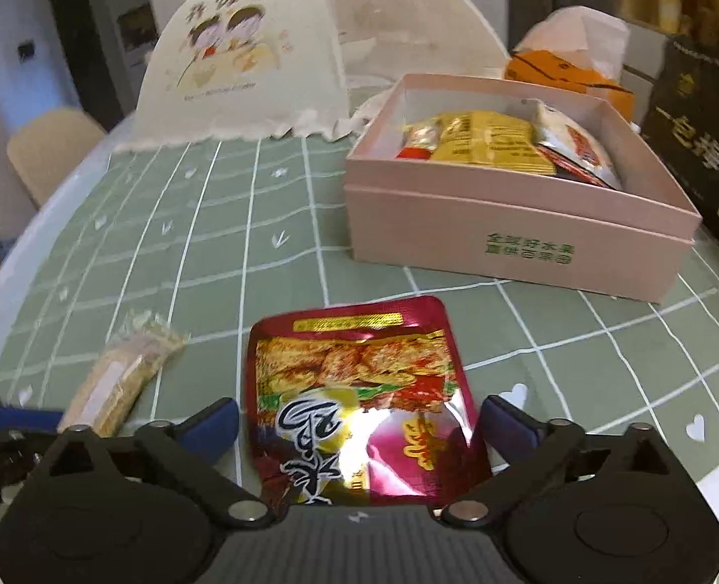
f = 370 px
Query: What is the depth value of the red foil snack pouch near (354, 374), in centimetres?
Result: 13.4 cm.
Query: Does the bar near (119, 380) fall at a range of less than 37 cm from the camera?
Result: Yes.
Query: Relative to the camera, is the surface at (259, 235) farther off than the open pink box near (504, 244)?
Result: Yes.
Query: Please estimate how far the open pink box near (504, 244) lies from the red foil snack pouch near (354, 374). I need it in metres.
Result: 0.107 m.
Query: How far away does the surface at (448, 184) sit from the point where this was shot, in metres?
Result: 0.171 m.
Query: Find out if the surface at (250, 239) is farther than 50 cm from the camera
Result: No.
